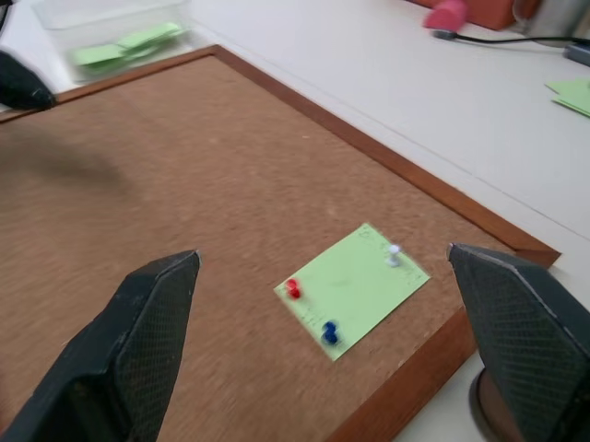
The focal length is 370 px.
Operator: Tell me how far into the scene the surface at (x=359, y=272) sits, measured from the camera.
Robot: 8.1 in
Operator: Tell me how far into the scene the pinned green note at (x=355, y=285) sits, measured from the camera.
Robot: 7.9 in
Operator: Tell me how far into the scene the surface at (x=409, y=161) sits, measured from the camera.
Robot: 10.6 in
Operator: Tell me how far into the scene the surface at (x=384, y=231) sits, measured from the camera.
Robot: 9.0 in
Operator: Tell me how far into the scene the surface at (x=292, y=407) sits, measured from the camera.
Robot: 6.3 in
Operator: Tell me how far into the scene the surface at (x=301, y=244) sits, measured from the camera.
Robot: 8.7 in
